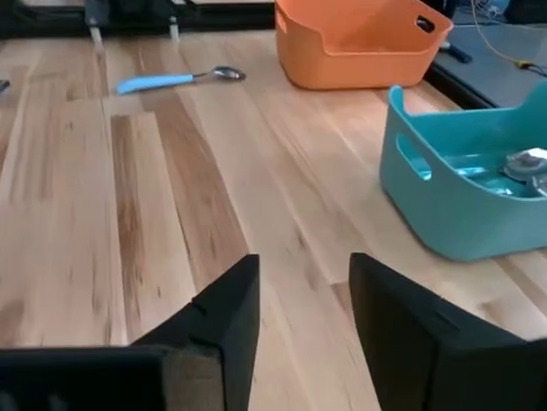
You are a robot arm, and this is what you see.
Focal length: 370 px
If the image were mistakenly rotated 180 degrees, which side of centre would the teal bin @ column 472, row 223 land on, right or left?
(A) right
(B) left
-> B
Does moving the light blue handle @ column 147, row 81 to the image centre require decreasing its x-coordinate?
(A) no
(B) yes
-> A
